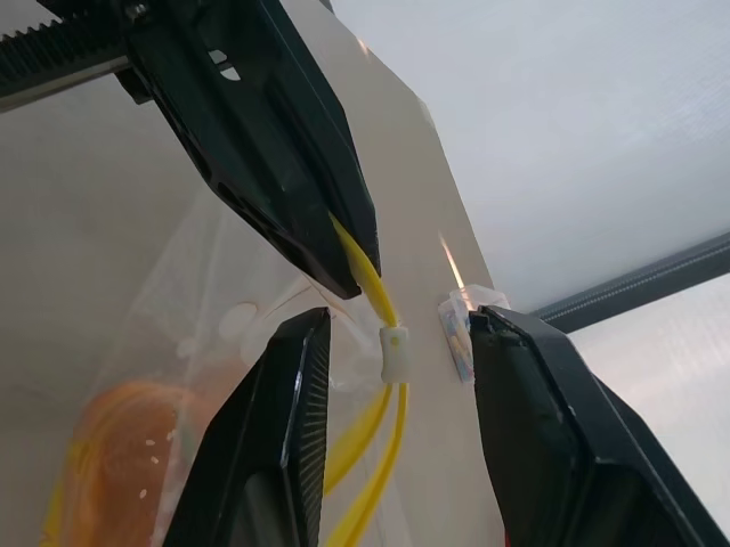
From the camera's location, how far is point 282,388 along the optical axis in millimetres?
68

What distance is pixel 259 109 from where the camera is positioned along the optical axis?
0.093 meters

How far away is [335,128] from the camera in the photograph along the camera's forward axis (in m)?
0.095

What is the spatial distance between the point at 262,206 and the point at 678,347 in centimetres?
87.7

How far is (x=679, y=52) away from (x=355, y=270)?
0.951 meters

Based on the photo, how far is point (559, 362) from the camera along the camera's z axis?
0.067m

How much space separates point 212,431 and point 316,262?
0.142ft

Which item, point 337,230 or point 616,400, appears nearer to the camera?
point 616,400

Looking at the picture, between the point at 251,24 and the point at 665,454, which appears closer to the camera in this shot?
the point at 665,454

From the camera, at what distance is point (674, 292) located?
0.785 metres

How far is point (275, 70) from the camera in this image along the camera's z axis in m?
0.092

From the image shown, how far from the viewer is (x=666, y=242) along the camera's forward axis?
2.748 feet

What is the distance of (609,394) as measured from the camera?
0.063 meters

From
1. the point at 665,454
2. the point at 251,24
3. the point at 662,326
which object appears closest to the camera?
the point at 665,454

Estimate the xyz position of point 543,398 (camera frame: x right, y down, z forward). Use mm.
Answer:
(26, 18, 64)

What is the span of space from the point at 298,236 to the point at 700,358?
34.05 inches

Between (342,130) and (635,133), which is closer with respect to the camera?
(342,130)

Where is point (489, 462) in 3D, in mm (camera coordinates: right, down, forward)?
(24, 35, 83)

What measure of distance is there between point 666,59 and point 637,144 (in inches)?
5.72

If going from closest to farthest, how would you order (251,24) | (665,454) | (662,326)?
(665,454) < (251,24) < (662,326)

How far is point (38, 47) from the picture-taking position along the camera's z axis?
0.100 metres

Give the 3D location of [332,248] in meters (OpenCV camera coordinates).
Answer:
(-0.006, -0.005, 0.098)
